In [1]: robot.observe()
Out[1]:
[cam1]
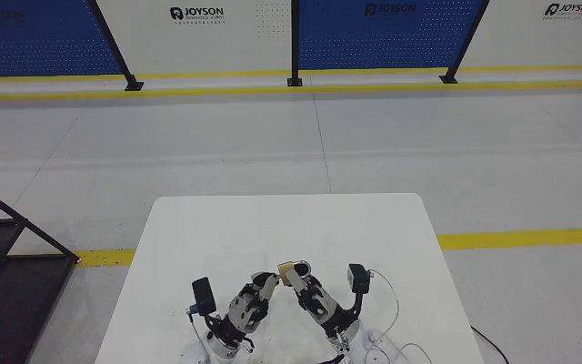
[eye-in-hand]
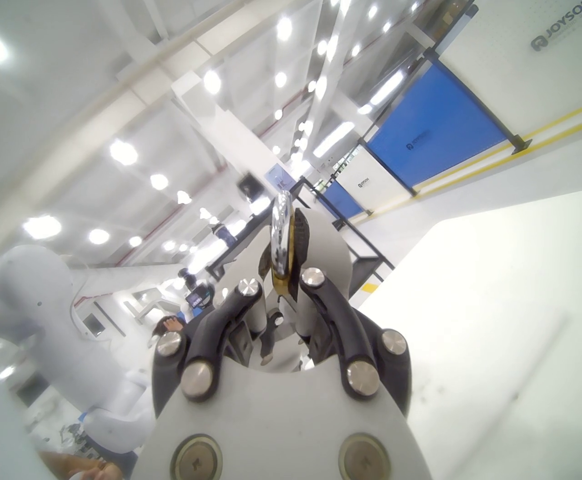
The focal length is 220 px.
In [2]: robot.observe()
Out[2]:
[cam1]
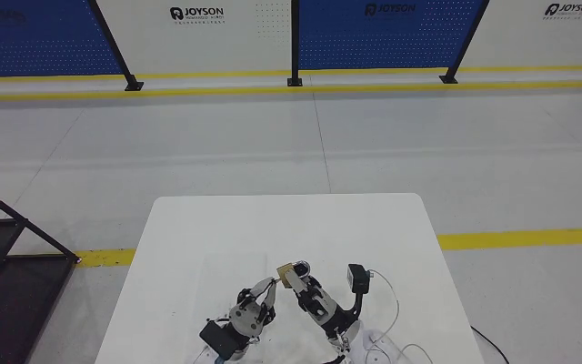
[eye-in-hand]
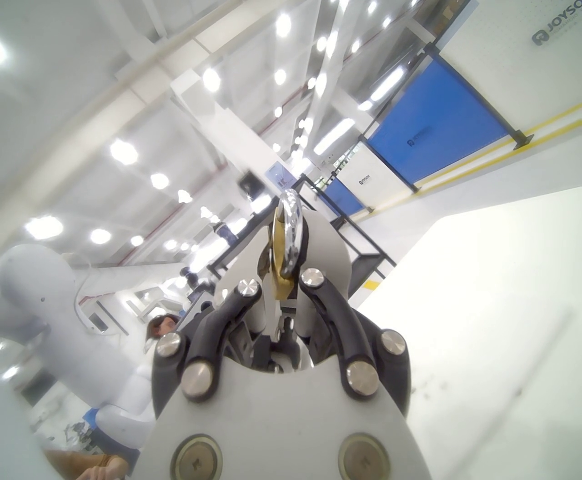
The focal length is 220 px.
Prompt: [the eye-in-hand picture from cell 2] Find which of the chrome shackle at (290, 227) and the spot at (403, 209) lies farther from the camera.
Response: The spot at (403, 209)

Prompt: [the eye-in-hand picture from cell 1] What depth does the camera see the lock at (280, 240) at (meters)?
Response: 0.13m

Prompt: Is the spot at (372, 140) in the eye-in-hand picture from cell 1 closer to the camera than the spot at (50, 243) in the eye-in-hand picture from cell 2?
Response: Yes

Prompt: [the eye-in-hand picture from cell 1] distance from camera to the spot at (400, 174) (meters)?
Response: 2.97m

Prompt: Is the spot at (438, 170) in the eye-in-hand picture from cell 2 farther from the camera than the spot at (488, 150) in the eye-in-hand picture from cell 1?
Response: Yes

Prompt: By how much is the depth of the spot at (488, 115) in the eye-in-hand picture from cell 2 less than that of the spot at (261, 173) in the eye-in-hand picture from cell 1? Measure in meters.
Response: 1.41m

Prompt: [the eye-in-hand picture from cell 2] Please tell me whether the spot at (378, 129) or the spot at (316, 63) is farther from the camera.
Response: The spot at (316, 63)

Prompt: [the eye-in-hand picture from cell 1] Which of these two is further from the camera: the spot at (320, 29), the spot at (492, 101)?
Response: The spot at (320, 29)

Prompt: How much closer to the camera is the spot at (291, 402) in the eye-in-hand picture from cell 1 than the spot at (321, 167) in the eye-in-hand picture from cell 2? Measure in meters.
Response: 6.43m

